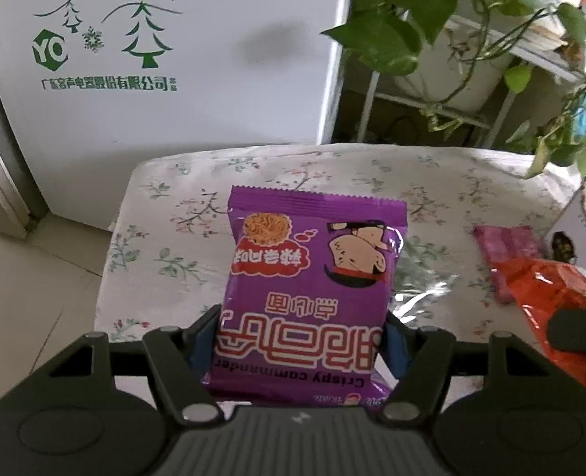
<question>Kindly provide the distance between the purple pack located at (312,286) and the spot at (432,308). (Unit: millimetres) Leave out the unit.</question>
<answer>136</answer>
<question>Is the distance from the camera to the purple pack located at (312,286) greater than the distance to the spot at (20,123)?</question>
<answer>no</answer>
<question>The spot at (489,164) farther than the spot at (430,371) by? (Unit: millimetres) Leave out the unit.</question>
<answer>298</answer>
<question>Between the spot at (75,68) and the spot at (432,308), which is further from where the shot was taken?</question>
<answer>spot at (75,68)</answer>
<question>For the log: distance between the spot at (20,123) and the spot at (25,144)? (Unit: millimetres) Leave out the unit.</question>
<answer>47</answer>
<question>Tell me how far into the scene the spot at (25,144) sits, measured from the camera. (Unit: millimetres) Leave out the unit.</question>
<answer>433</answer>
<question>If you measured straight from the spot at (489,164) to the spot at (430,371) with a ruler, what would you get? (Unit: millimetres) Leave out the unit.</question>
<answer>387</answer>
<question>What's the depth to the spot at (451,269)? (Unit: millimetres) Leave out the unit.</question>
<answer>254</answer>
